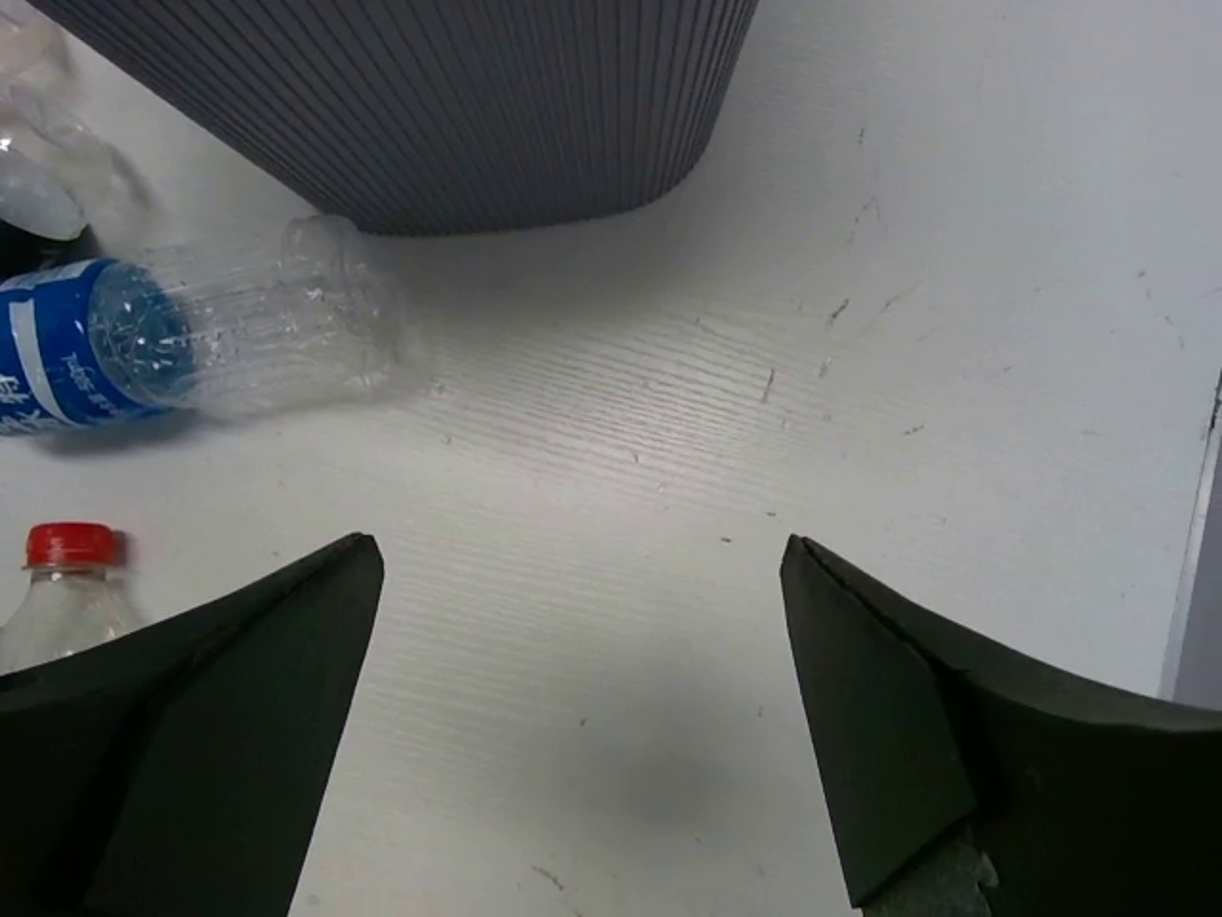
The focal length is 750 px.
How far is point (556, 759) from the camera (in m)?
0.319
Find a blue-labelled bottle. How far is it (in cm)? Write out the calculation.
Position in the image: (222, 329)
Endpoints: (177, 248), (206, 409)
Apparent size = √((206 - 177)² + (409 - 248)²) = 164 px
Actual size ≈ 7.6 cm
Depth = focal length · actual size / apparent size = 750 · 7.6 / 164 = 34.8 cm
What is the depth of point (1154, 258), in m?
0.321
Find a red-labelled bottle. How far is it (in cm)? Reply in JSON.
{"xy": [73, 610], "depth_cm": 32.5}
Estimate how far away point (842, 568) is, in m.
0.126
